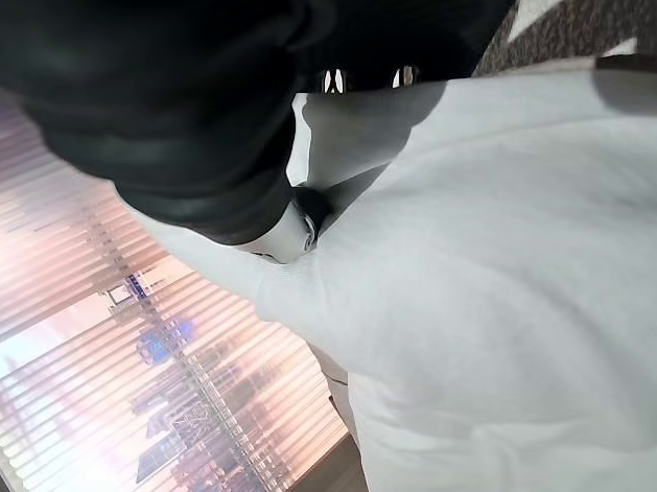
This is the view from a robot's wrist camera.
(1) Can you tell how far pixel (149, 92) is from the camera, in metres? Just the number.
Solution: 0.077
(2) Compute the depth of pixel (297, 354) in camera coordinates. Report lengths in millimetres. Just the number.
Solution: 1246
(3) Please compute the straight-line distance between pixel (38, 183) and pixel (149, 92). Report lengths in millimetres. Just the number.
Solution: 1251
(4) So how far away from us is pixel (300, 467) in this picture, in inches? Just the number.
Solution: 44.1
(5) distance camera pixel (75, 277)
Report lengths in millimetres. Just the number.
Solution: 977
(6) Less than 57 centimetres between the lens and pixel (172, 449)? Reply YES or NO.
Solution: NO
